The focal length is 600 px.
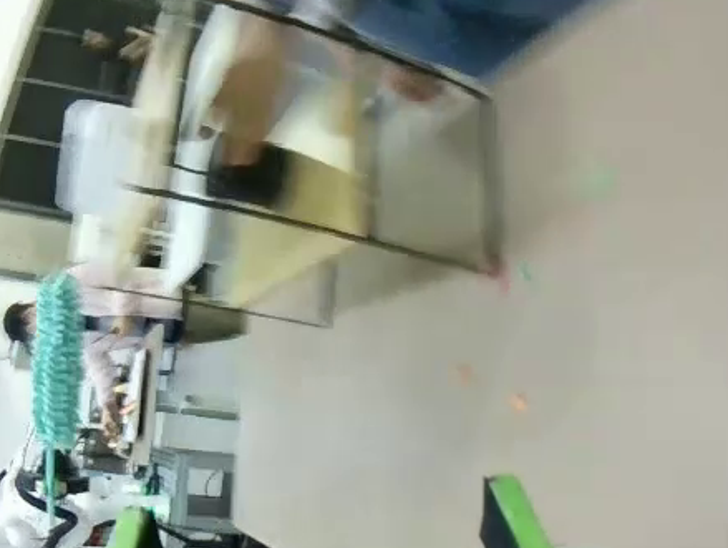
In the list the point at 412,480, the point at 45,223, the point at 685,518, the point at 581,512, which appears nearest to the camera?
the point at 685,518

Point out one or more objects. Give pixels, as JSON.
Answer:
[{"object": "shelf", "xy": [271, 226]}]

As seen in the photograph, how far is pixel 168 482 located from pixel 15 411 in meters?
3.301

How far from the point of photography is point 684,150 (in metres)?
0.413

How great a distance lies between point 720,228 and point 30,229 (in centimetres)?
540.0

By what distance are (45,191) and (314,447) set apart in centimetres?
458.9

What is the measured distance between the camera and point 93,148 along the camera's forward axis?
54.3 cm

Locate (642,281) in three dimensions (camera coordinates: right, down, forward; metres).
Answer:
(0.220, 0.003, 0.437)

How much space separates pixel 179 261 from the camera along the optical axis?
2.228 meters

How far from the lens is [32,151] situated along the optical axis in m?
4.412

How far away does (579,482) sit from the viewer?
453 mm

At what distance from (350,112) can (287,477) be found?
658 mm

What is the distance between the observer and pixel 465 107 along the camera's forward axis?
2.273 ft

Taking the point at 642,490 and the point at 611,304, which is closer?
the point at 642,490

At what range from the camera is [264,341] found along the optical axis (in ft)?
3.905

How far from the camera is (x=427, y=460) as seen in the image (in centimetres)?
64.5

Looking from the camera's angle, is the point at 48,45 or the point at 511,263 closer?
the point at 511,263

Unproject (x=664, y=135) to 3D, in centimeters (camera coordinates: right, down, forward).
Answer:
(24.3, -11.4, 43.3)
